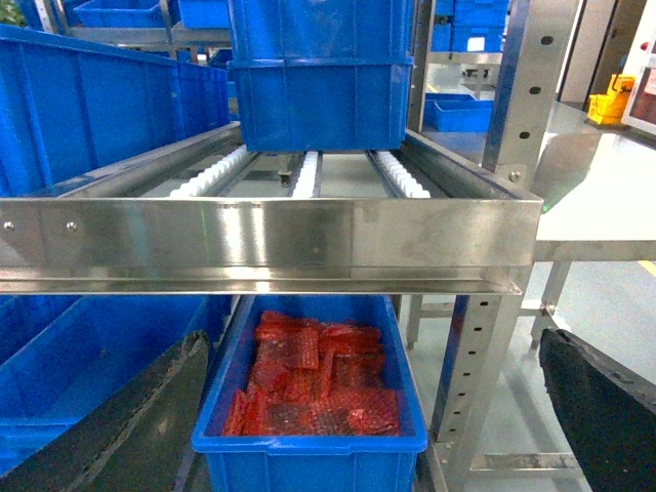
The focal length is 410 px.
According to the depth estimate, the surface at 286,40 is 75.5 centimeters from the camera.
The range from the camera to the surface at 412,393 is 69.4 centimeters.
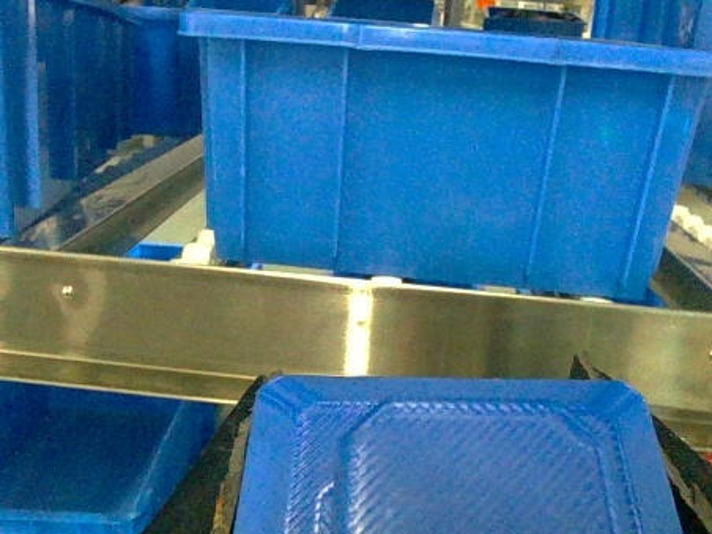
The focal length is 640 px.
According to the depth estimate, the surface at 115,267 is 40.0 centimeters from the camera.
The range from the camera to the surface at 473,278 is 44.1 centimeters.
